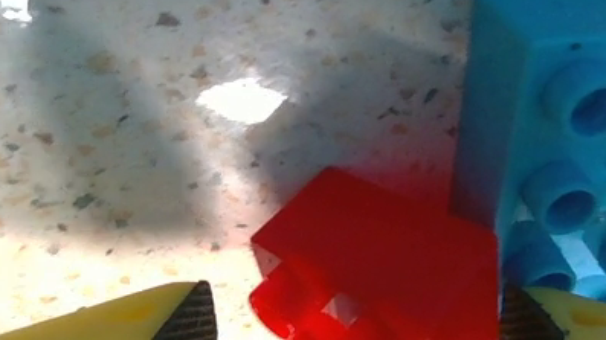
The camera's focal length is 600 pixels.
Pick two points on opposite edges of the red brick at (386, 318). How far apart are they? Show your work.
Actual size ≈ 3.3 cm
Edge pixels: (274, 332), (495, 305)
Size in the image = √((495 - 274)² + (332 - 305)²) = 223 px
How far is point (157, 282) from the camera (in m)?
0.11
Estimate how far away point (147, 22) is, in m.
0.08
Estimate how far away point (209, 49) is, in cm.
8.5
